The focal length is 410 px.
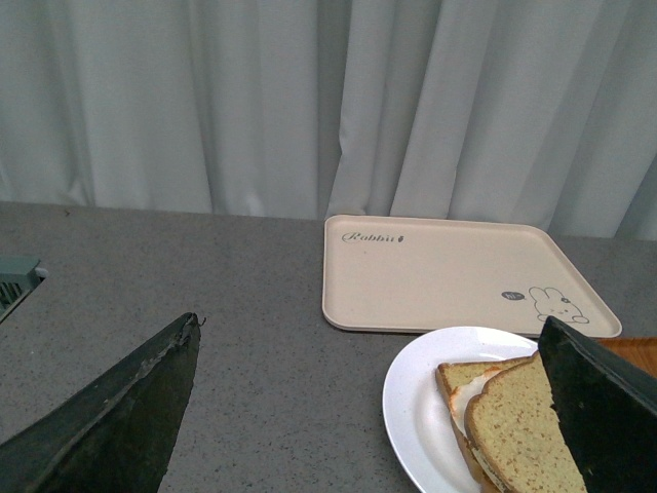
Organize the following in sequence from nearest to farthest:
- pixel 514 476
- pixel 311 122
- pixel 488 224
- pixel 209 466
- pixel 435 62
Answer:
pixel 514 476 < pixel 209 466 < pixel 435 62 < pixel 311 122 < pixel 488 224

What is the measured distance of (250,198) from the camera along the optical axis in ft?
2.287

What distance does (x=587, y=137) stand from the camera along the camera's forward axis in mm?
647

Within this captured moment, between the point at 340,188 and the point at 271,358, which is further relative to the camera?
the point at 340,188

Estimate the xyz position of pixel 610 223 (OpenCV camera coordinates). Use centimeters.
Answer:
(49.6, -5.1, 71.4)

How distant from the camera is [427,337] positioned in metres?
0.436

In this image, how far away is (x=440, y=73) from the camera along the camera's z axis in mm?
560

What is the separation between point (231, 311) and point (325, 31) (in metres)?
0.396

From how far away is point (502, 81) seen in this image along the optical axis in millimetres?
584

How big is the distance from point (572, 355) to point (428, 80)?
0.549m

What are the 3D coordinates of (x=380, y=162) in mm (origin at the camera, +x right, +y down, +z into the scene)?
(84, -144, 657)

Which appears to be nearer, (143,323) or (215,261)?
(143,323)

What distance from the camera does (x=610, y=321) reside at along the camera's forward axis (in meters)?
0.527

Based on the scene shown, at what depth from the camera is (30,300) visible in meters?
0.501

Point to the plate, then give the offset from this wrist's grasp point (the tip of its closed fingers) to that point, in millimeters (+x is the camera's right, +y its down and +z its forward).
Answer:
(416,402), offset (74, 124, 288)

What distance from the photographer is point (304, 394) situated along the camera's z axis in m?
0.407

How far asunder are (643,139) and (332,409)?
63.0 cm

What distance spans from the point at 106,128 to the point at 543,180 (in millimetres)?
703
